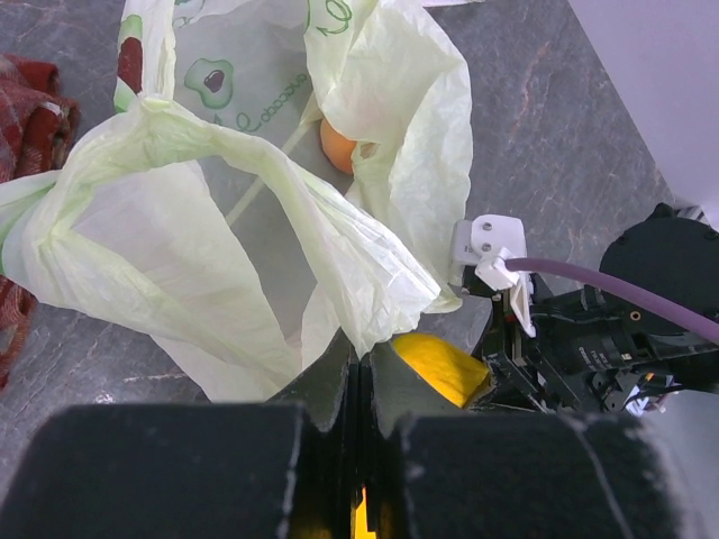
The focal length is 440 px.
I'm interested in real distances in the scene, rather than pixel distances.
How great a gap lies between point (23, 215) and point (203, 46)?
297 mm

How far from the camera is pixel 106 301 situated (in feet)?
0.486

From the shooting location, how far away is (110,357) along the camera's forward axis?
0.354 meters

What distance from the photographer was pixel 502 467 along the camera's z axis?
31 millimetres

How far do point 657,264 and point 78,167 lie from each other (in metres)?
0.242

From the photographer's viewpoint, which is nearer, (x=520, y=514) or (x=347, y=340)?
(x=520, y=514)

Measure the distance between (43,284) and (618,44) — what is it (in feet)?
2.588

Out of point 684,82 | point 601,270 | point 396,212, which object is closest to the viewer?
point 601,270

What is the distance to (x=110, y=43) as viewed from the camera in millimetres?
374

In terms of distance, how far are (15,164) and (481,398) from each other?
0.374 m

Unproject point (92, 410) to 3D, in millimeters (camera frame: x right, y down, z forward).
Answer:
(-21, 11, 34)

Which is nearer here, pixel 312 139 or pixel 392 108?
pixel 392 108

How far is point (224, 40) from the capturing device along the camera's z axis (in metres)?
0.384

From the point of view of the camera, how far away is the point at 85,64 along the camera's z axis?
364mm

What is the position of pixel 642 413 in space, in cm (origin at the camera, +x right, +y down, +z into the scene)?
(40.1, 20.8, 63.3)

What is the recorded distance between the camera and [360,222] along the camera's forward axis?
0.132 meters

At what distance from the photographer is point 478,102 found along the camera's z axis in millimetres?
550

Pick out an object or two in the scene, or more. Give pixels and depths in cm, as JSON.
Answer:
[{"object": "orange-pink peach", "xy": [336, 144], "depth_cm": 39.3}, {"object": "held yellow fruit", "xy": [444, 366], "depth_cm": 36.8}]
